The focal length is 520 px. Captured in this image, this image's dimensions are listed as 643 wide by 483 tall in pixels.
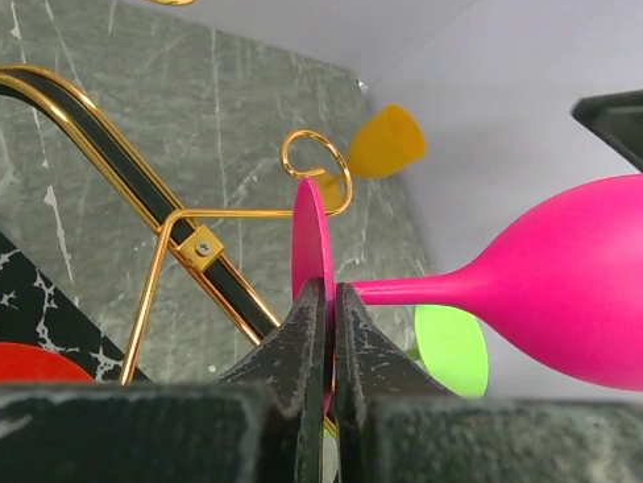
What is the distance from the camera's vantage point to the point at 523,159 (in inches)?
32.44

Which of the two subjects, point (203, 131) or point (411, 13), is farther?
point (411, 13)

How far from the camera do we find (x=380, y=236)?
2.723ft

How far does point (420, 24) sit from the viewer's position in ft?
2.931

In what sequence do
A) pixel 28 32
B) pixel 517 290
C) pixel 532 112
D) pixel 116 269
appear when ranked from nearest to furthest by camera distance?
1. pixel 517 290
2. pixel 116 269
3. pixel 28 32
4. pixel 532 112

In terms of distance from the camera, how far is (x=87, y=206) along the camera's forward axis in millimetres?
515

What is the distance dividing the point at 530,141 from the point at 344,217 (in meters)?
0.326

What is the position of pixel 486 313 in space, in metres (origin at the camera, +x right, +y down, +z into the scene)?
(0.055, 0.024, 0.171)

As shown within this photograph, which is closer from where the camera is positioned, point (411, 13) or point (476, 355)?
point (476, 355)

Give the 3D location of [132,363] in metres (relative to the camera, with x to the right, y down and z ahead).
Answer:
(-0.070, 0.045, 0.194)

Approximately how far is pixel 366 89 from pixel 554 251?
925mm

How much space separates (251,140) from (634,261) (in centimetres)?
61.3

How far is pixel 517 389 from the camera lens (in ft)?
2.779

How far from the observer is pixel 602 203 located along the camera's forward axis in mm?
164

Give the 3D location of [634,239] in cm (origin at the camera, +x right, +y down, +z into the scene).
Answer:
(9.6, -0.1, 15.4)

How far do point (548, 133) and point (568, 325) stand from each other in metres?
0.720

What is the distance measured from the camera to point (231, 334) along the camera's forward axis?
565 millimetres

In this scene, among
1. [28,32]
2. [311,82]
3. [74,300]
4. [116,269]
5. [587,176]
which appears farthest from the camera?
[311,82]

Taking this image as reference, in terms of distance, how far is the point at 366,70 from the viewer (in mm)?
992

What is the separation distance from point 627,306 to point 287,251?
1.770 feet

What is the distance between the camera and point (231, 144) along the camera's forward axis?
2.256 feet

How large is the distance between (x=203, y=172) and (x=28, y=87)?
42.3 cm
